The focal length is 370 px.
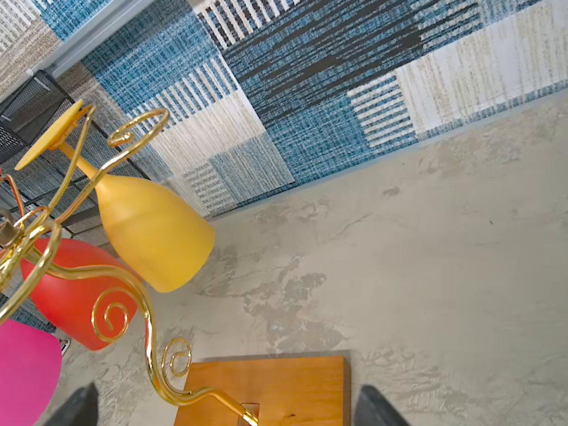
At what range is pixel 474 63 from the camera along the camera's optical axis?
0.542m

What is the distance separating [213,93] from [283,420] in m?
0.452

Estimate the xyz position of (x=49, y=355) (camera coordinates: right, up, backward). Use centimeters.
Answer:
(-19.9, -11.4, -28.5)

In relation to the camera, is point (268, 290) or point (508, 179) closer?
point (508, 179)

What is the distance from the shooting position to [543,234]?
417 millimetres

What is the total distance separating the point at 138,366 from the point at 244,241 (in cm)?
25.7

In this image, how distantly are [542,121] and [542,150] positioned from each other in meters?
0.051

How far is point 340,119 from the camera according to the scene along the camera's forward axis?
0.609 metres

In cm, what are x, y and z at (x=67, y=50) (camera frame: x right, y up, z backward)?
(-31.6, 22.2, -48.3)

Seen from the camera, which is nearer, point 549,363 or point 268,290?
point 549,363

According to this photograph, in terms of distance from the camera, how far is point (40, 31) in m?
0.519

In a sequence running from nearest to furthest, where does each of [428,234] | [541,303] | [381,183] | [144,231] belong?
[144,231] → [541,303] → [428,234] → [381,183]

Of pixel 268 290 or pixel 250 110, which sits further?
pixel 250 110

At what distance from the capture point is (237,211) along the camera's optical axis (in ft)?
2.325

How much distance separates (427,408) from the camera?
36.0 cm

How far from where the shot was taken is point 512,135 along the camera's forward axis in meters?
0.518

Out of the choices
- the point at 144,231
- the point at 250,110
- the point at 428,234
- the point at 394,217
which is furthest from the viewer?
the point at 250,110

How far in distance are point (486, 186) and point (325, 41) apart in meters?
0.273

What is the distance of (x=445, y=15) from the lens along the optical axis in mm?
505

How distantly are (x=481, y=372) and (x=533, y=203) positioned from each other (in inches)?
7.41

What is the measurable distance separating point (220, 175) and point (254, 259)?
0.190m

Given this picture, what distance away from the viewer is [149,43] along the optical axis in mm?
538

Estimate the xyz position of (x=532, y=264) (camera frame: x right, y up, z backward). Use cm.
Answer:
(23.6, -4.6, -40.4)
